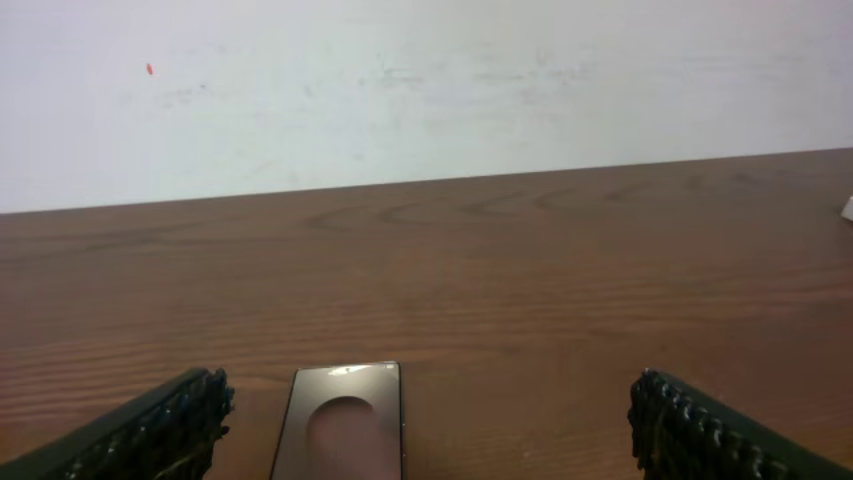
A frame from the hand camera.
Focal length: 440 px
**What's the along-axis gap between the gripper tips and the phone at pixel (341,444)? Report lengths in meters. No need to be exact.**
roughly 0.11 meters

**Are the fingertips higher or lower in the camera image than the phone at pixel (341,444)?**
higher

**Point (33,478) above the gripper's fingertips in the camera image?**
no

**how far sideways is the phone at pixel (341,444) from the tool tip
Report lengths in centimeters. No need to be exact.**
left 5 centimeters

